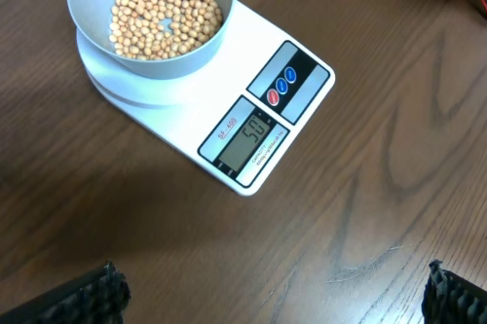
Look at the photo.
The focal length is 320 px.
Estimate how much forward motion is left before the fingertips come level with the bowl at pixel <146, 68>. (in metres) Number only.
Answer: 0.168
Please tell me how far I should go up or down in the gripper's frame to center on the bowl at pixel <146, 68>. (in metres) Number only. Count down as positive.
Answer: -0.042
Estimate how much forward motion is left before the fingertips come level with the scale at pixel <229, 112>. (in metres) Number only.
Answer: 0.206
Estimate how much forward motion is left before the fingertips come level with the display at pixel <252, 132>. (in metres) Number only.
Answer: 0.200
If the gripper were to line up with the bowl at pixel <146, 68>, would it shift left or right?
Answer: left
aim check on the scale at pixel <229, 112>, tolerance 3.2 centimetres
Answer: no
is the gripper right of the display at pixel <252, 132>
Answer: yes
